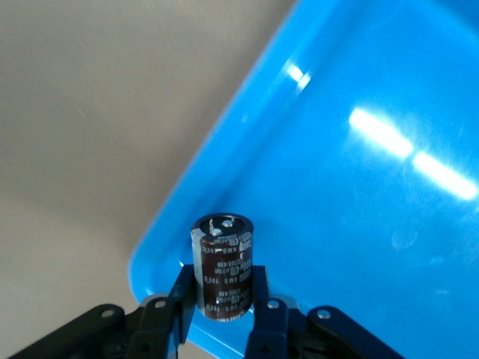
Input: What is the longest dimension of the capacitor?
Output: roughly 5.4 cm
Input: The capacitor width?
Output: roughly 2.8 cm
